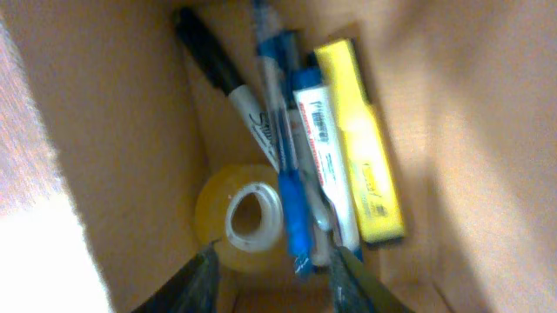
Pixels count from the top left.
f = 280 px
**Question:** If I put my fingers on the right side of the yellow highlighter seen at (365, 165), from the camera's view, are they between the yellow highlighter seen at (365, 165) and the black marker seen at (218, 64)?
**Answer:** no

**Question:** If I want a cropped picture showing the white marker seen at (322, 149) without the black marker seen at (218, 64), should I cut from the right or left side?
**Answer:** left

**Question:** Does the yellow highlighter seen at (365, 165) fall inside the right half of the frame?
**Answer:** yes

